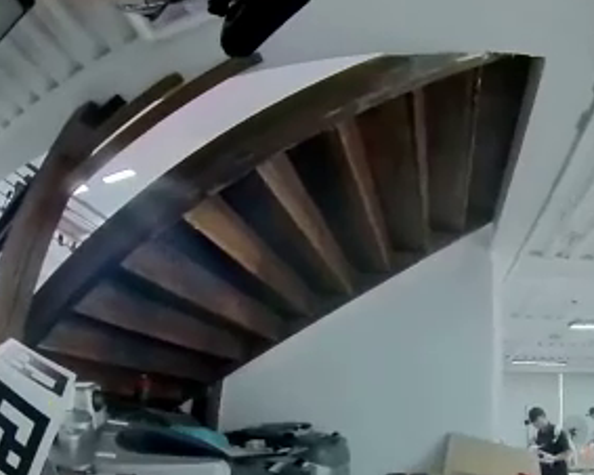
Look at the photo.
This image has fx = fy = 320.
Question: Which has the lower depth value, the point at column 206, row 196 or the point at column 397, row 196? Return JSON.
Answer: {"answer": "point at column 206, row 196"}

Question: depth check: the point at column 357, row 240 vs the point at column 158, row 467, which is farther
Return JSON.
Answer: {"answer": "point at column 357, row 240"}

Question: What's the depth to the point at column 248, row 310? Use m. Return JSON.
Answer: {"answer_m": 1.72}

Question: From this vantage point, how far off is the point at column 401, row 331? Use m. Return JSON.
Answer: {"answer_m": 1.75}

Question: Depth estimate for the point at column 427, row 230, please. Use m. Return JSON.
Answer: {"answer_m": 1.69}

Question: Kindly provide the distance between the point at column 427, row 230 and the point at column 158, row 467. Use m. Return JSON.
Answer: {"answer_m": 1.72}

